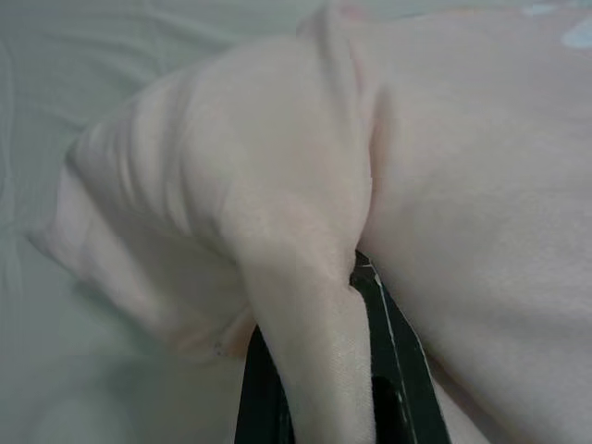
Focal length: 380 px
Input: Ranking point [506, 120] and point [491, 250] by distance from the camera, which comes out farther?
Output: point [506, 120]
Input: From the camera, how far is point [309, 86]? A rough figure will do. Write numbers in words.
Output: eleven centimetres
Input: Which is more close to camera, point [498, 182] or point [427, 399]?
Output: point [427, 399]
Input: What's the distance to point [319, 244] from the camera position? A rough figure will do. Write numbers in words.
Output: seven centimetres
